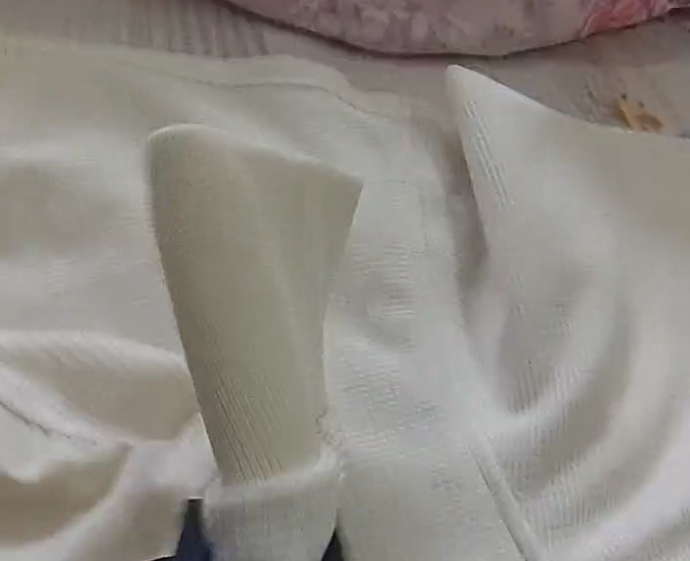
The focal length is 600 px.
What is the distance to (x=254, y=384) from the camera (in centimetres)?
9.6

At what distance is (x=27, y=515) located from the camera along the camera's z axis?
0.423 ft

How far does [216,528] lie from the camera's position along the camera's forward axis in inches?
3.53

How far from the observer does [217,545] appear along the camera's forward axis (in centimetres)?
9.0

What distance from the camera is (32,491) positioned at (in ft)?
0.431

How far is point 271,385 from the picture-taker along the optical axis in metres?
0.097

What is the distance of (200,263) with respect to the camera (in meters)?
0.094

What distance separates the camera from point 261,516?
0.091m
